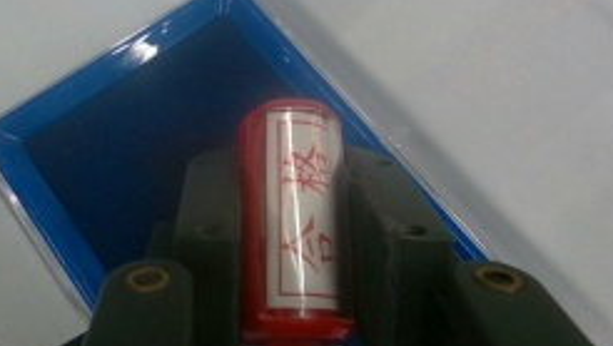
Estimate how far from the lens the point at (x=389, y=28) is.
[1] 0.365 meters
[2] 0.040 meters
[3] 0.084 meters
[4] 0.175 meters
4
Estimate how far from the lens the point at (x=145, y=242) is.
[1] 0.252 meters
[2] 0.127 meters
2
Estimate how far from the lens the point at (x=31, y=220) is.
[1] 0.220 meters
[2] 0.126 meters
2
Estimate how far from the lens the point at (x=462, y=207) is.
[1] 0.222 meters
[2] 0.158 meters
2
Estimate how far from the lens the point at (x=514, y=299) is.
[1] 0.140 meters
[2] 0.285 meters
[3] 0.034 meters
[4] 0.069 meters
4
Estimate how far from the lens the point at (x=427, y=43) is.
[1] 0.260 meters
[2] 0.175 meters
2
